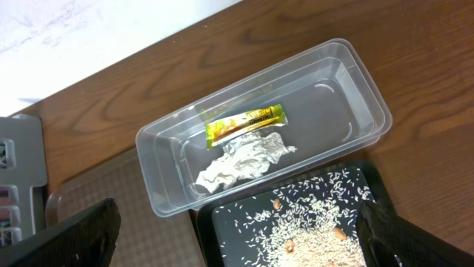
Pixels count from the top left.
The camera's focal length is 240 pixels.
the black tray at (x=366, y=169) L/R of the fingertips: right
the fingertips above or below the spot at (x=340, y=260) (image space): above
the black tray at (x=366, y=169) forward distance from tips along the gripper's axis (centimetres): 22.9
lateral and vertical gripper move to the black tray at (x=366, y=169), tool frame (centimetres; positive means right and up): (19.3, -12.5)
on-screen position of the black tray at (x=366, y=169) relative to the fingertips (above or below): above
